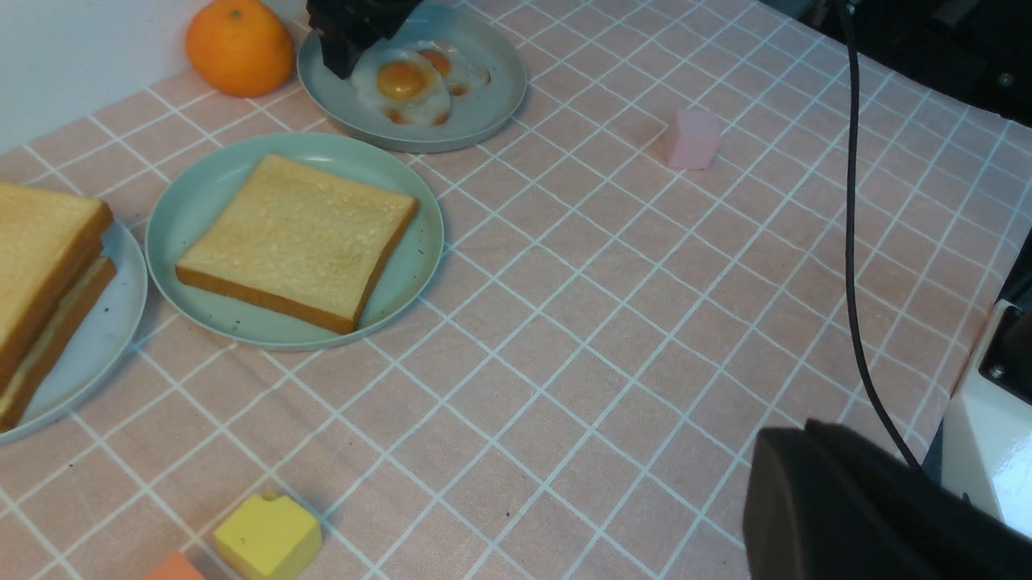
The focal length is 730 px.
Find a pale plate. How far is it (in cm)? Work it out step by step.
Location: (101, 339)
Edges: (46, 425), (139, 246)
Span in pixels = sqrt((139 - 46)**2 + (425 - 246)**2) = 202 px
Real span ~ 12.1 cm
Distance from the camera = focal length * real span / span in pixels = 730 * 12.1 / 202 = 43.7 cm
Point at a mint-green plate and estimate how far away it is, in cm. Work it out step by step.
Location: (198, 194)
Edges: (145, 241), (443, 241)
Span in pixels = 443 - 145 = 298 px
Real span ~ 19.0 cm
Distance from the camera = focal length * real span / span in pixels = 730 * 19.0 / 298 = 46.5 cm
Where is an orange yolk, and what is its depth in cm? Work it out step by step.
Location: (399, 77)
Edges: (377, 83), (424, 76)
Span in pixels = sqrt((424 - 377)**2 + (83 - 76)**2) = 48 px
Real span ~ 3.8 cm
Distance from the camera = focal length * real span / span in pixels = 730 * 3.8 / 48 = 57.8 cm
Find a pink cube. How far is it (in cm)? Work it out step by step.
Location: (693, 131)
Edges: (692, 109), (692, 169)
Span in pixels = 169 - 109 = 60 px
Real span ~ 4.8 cm
Distance from the camera = focal length * real span / span in pixels = 730 * 4.8 / 60 = 58.4 cm
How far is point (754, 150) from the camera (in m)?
0.635
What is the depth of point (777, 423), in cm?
47.2
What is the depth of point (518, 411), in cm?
45.0
